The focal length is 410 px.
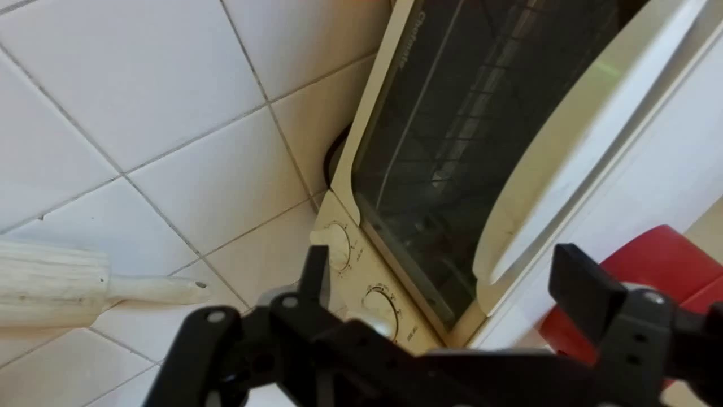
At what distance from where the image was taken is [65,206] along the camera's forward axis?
0.939 feet

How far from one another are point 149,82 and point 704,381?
0.30 metres

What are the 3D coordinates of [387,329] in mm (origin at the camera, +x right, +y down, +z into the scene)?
(18, 94, 314)

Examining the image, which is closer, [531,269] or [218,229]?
[531,269]

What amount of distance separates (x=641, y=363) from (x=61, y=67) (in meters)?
0.29

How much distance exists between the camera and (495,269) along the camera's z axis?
0.20 m

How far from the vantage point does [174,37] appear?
25.4 centimetres

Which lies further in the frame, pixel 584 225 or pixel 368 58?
pixel 368 58

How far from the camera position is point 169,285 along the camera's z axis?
340 mm

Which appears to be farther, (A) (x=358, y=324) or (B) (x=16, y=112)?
(B) (x=16, y=112)

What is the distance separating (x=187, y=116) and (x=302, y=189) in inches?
4.97

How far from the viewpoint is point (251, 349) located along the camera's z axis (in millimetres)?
111

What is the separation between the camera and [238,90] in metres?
0.30

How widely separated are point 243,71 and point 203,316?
0.22m

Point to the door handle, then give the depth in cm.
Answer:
[559,152], 16.7 cm

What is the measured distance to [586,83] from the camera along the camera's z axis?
0.524 feet

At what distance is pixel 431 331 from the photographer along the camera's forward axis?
28.6 centimetres

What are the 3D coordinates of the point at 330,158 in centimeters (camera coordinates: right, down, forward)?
(-3.1, -4.3, 37.4)
